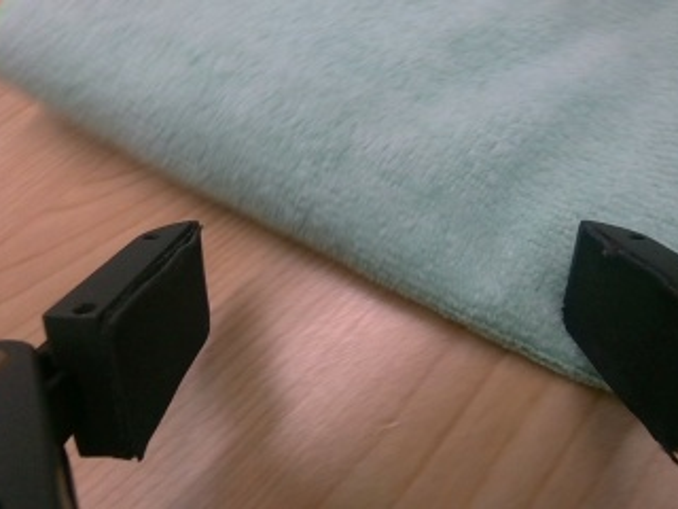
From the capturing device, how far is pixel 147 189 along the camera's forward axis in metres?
0.130

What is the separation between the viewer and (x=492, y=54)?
0.391ft

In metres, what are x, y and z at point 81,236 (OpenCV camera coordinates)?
(-0.069, -0.005, 0.126)

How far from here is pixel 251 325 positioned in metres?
0.111

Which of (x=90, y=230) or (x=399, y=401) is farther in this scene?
(x=90, y=230)

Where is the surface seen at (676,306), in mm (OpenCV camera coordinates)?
(49, 8, 65)

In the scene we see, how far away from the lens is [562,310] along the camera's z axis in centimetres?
9.2

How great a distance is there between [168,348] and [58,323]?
2.0 centimetres

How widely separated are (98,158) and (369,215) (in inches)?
3.41

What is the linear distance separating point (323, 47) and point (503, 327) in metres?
0.081

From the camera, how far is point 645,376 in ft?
0.233

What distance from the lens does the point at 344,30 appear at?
0.399 feet

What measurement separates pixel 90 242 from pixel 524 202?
0.363ft

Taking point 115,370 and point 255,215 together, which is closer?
point 115,370

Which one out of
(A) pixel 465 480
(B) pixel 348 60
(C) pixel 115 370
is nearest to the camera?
(C) pixel 115 370

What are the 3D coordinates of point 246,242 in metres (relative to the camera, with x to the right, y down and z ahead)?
(-0.024, -0.003, 0.120)

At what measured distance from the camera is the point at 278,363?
10.6 centimetres

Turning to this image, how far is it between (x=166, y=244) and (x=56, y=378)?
0.028 m

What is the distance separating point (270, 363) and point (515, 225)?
6.3 cm

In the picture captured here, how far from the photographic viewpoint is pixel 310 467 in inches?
3.82

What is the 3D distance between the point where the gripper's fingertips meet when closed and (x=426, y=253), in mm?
14

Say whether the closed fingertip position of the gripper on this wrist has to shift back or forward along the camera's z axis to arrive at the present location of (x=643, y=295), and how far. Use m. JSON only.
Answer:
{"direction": "back", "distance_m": 0.036}

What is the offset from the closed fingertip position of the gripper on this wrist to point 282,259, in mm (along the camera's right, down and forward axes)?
(-23, 6, 9)

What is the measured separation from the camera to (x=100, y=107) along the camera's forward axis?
0.122 meters

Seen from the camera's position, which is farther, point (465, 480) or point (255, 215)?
point (255, 215)

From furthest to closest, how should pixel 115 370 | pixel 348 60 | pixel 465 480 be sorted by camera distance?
pixel 348 60 > pixel 465 480 > pixel 115 370

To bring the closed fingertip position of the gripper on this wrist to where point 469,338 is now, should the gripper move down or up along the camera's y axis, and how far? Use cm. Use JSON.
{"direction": "down", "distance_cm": 2.3}
